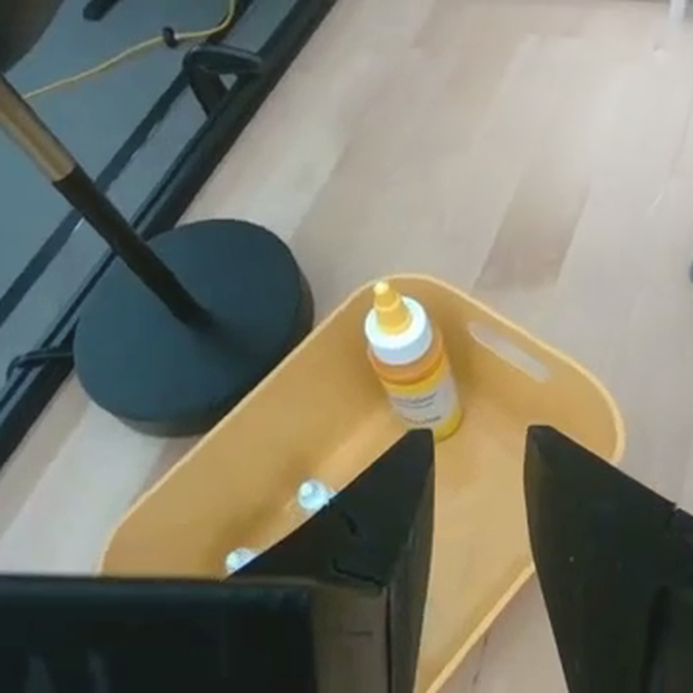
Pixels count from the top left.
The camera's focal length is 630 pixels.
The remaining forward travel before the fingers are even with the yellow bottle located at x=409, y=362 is 0.156 meters.
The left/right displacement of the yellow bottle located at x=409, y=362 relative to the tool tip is 0.011 meters left.
